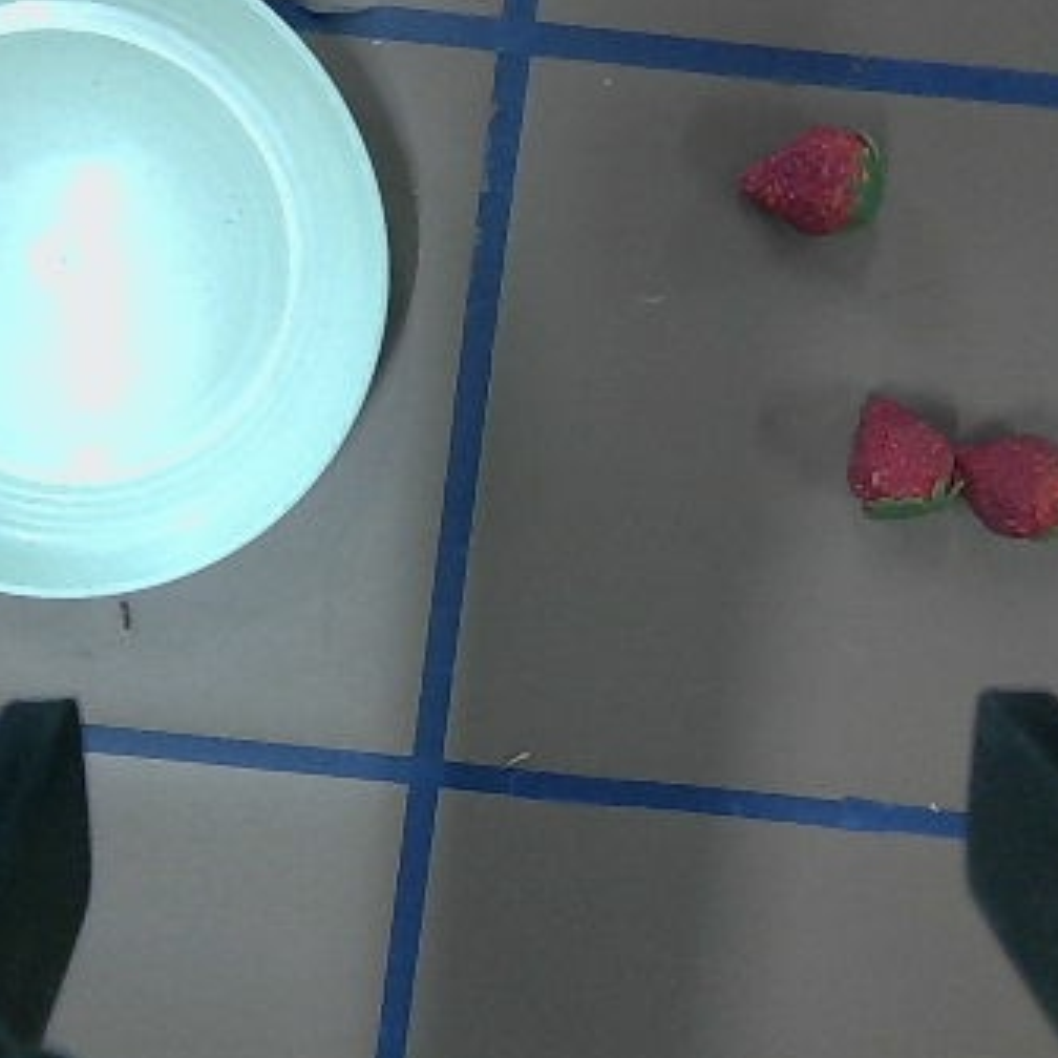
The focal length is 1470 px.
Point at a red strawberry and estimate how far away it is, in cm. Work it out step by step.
Pixel: (823, 184)
Edge pixels: (773, 213), (879, 151)
Size in the image = sqrt((879 - 773)**2 + (213 - 151)**2) = 123 px
True size ~ 3.4 cm
Distance from the camera = focal length * true size / size in the image = 1470 * 3.4 / 123 = 40.6 cm
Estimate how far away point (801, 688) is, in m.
0.47
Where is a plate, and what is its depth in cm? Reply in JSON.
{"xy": [48, 225], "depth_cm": 43.9}
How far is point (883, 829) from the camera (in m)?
0.48
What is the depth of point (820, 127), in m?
0.43
